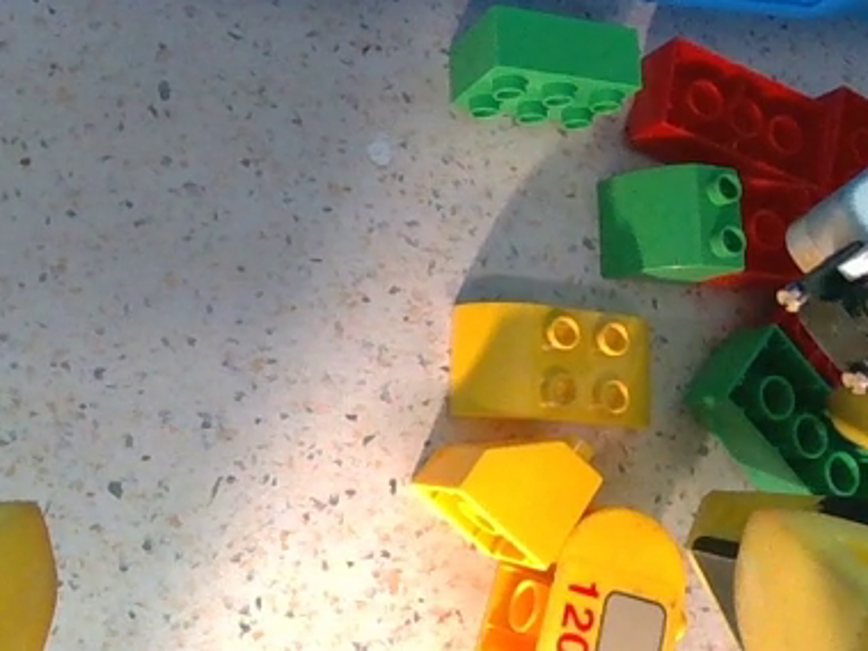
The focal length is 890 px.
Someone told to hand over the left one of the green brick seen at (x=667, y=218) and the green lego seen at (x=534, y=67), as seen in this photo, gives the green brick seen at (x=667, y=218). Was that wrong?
yes
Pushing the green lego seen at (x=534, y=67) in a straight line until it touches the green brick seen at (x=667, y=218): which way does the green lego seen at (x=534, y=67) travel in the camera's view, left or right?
right
